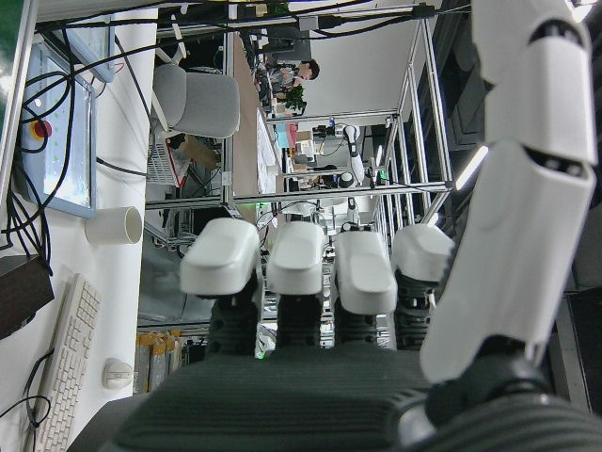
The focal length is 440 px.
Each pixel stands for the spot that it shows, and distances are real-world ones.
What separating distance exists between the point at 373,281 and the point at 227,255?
2.22 inches

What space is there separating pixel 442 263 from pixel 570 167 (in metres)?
0.085

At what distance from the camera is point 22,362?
72.9 centimetres

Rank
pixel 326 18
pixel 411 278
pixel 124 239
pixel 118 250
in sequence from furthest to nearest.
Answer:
pixel 118 250 → pixel 124 239 → pixel 326 18 → pixel 411 278

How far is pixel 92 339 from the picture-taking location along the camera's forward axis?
95.0cm

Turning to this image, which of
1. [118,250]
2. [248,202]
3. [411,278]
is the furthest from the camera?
[248,202]

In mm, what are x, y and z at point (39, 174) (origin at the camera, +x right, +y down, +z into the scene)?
(-471, -98, 782)

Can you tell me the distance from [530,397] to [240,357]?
0.238 ft

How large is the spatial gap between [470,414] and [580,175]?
0.174ft

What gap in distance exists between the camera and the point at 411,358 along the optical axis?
0.125m

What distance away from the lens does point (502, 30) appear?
0.102 meters

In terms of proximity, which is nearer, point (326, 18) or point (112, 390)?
point (326, 18)

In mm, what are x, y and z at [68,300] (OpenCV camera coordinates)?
(-455, 139, 847)

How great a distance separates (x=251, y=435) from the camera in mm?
98

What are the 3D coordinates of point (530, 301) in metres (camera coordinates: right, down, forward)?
(0.047, 0.015, 0.090)

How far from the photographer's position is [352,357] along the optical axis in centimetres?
12.6

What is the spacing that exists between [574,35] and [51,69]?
95.0 centimetres

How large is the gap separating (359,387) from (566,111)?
0.254 feet

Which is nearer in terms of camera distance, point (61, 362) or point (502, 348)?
point (502, 348)

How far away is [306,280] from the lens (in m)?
0.165

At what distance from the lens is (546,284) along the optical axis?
0.090 meters

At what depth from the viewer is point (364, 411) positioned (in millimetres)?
100
